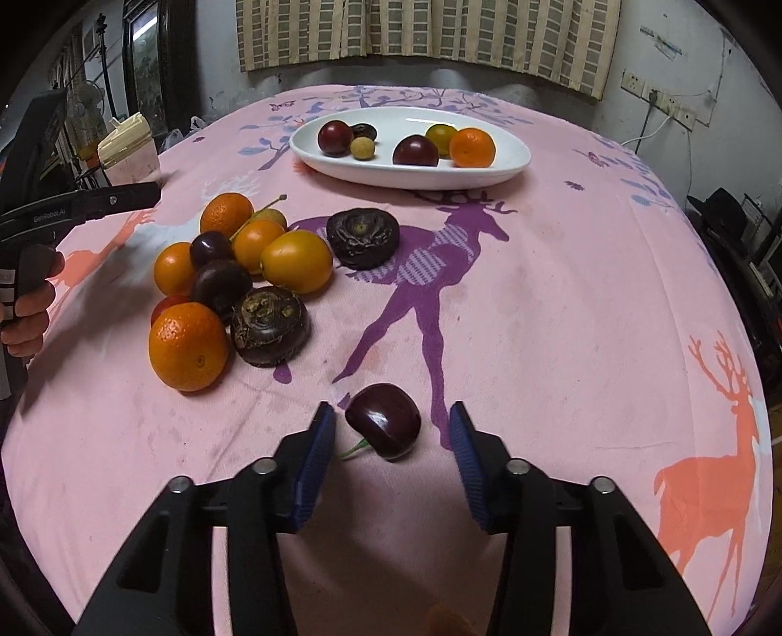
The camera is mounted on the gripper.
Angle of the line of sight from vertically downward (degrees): 38
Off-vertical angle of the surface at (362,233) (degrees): 76
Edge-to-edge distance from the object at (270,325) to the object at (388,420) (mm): 42
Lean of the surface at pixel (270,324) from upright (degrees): 78
